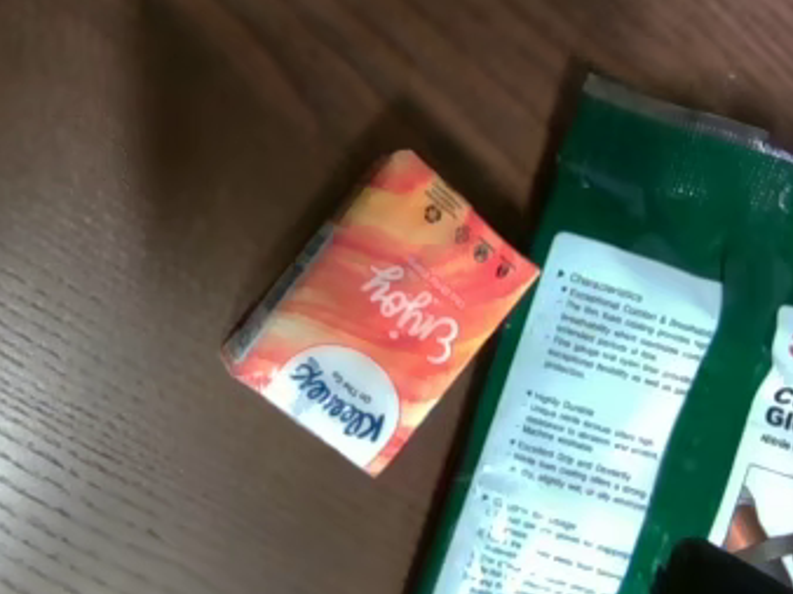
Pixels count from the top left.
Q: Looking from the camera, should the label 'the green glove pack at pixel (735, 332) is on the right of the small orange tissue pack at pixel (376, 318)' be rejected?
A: no
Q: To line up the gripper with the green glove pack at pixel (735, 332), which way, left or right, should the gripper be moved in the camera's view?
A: right
